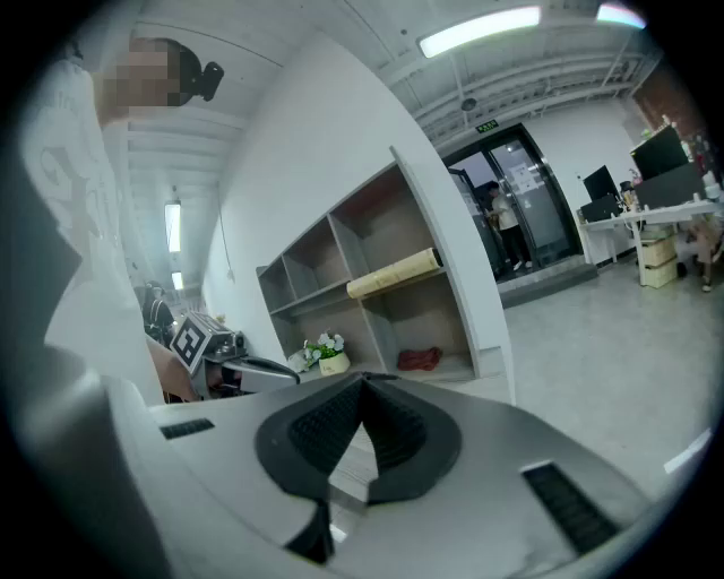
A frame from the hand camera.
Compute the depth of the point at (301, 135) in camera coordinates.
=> Approximately 674 millimetres.
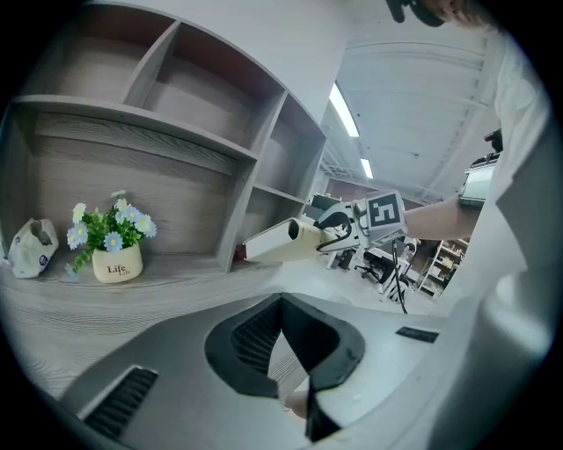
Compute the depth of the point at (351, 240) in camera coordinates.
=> Approximately 261 millimetres.
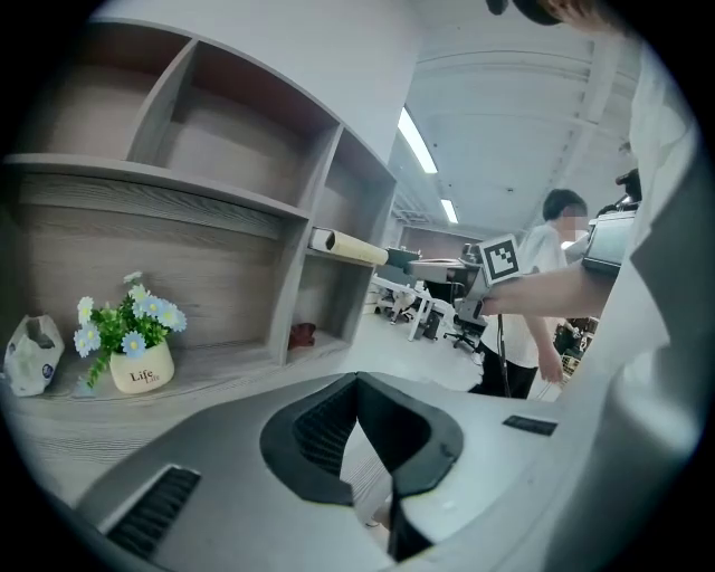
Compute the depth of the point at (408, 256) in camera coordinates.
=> Approximately 2665 millimetres.
